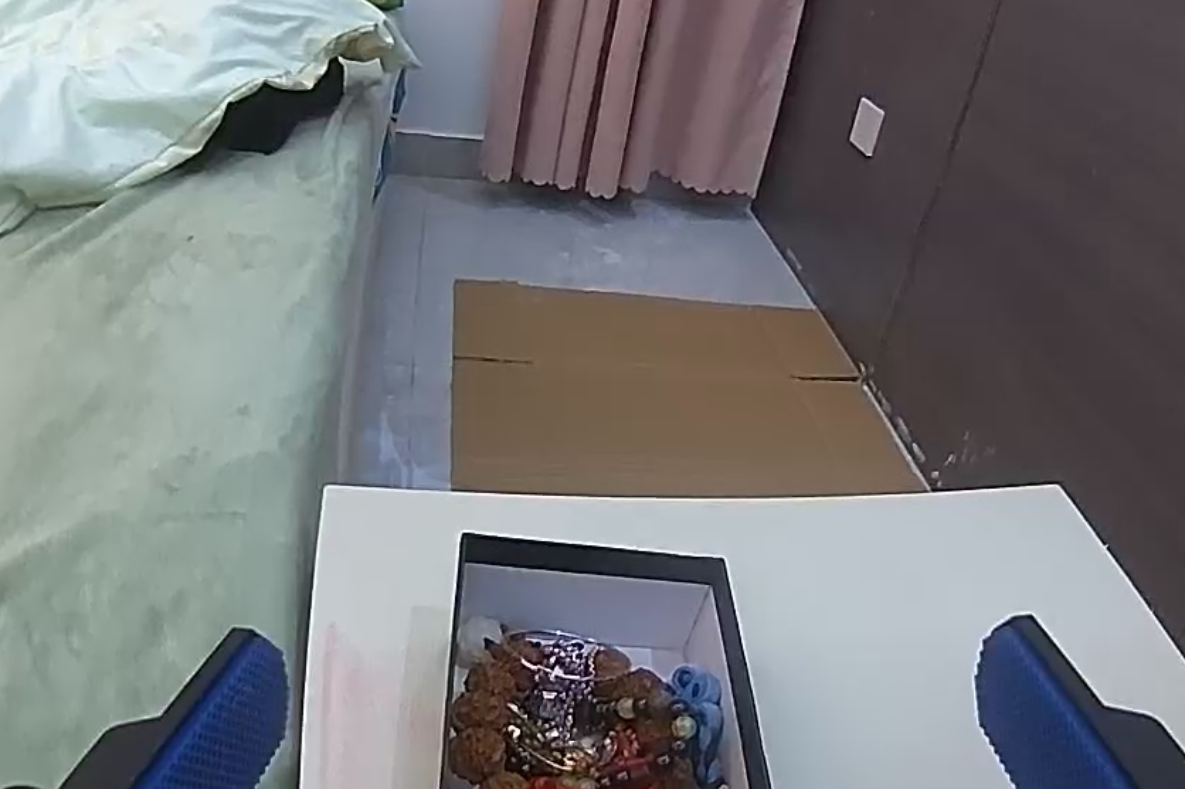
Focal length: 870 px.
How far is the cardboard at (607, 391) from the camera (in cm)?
142.0
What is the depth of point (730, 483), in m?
1.186
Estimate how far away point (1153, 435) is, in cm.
83.2
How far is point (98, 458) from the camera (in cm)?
38.8
